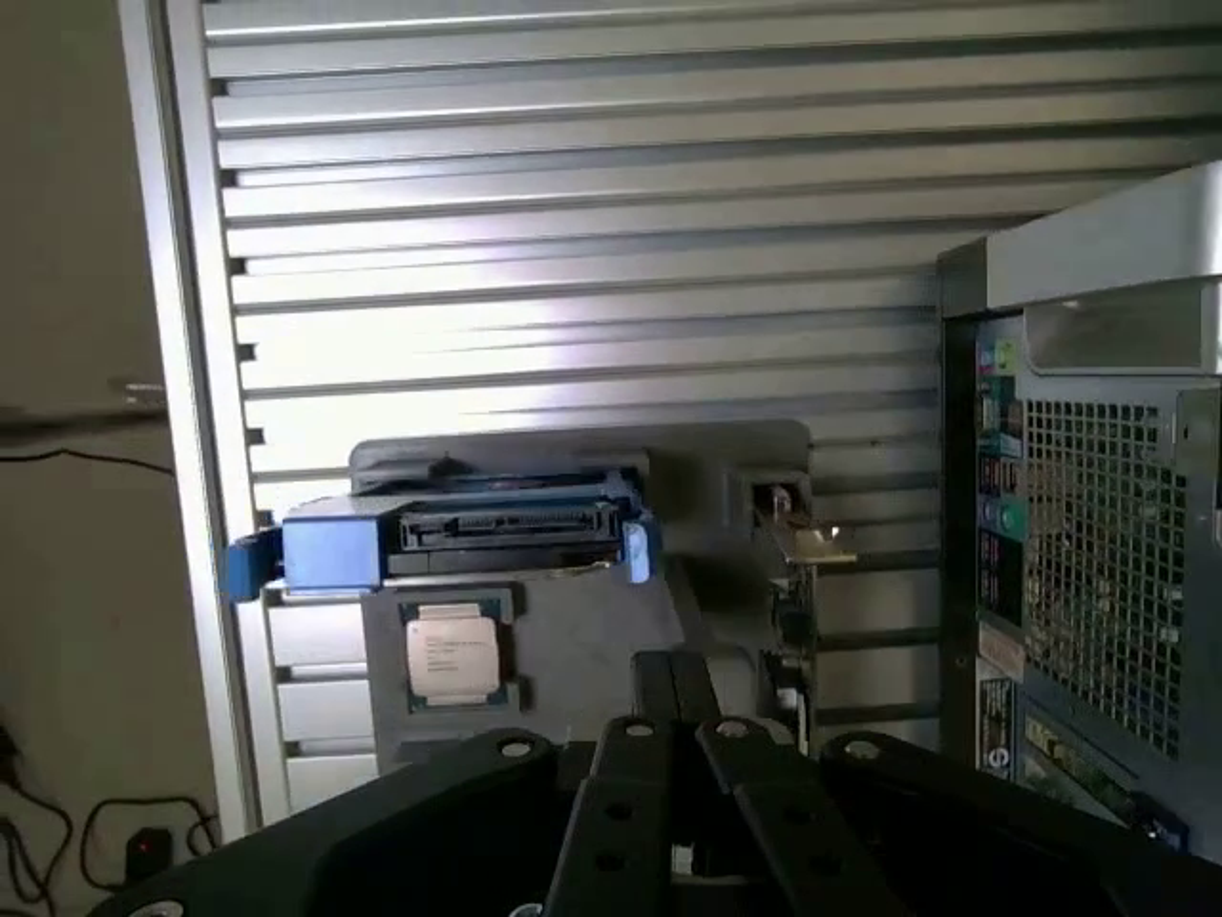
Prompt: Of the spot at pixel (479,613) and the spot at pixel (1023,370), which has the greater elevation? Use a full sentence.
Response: Of the spot at pixel (479,613) and the spot at pixel (1023,370), the spot at pixel (1023,370) is higher.

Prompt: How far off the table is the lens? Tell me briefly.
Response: The camera is 0.357 m above the table.

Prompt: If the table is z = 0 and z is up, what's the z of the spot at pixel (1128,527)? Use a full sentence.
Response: Relative to the table, the height of the spot at pixel (1128,527) is 0.116 m.

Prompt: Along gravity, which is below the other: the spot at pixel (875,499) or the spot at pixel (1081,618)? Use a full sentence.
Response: Of the spot at pixel (875,499) and the spot at pixel (1081,618), the spot at pixel (875,499) is lower.

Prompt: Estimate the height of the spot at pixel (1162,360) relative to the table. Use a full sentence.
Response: Relative to the table, the height of the spot at pixel (1162,360) is 0.132 m.

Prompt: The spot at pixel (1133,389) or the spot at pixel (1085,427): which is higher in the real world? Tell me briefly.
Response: The one that's higher is the spot at pixel (1133,389).

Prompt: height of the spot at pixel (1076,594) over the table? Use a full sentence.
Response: Relative to the table, the height of the spot at pixel (1076,594) is 0.087 m.

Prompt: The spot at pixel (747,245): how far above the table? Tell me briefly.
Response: The spot at pixel (747,245) is 0.000 m above the table.

